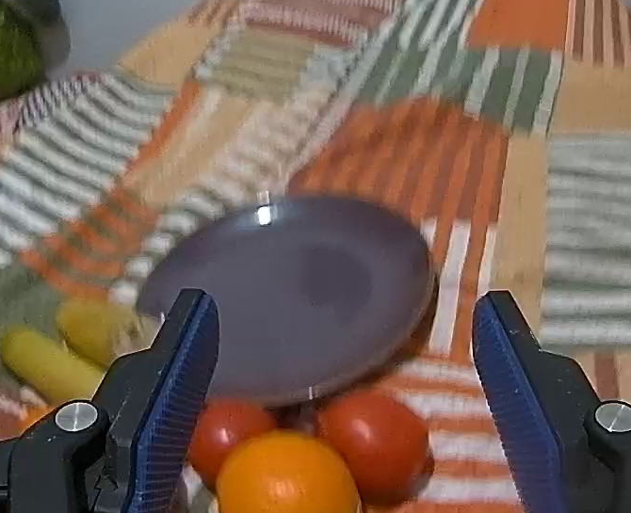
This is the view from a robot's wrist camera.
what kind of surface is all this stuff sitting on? it's sitting on a colorful patchwork cloth with stripes and plain patches.
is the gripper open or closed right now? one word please open
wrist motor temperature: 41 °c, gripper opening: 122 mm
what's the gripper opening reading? 122 mm
Camera distance of pixel (368,6) (inches)? 27 inches
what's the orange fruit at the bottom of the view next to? two red tomatoes
